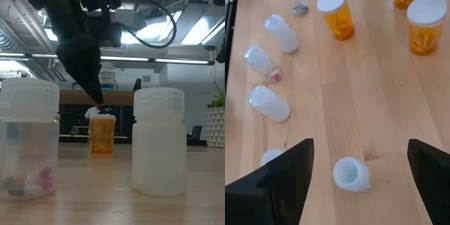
Prompt: How far back is the pale vial at pixel x=350, y=174 relative to the point at x=300, y=205, as seen by the camera? I need it in centimetres. Format: JSON
Response: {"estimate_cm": 11.8}

Prompt: I'm trying to tell which is farther from the camera, the point at x=258, y=125 or the point at x=443, y=147. Format: JSON
Response: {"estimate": "point at x=258, y=125"}

Prompt: What depth would a depth sensor at the camera report for the point at x=429, y=80? I need it in centimetres. Format: JSON
Response: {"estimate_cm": 27.2}

Prompt: Which of these is closer to the viewer: the point at x=303, y=114 or the point at x=359, y=200? Format: JSON
Response: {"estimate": "point at x=359, y=200"}

Prompt: What is the depth value of the point at x=244, y=117? I need it in centimetres. Format: JSON
Response: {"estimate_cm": 34.8}

Prompt: need distance the pale vial at pixel x=350, y=174 to the point at x=300, y=205
I need it in centimetres. Format: JSON
Response: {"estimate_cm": 12.3}

Prompt: Straight-line distance, the point at x=244, y=117 to the point at x=359, y=200? I need it in centimetres. Format: JSON
Response: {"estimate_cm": 23.4}

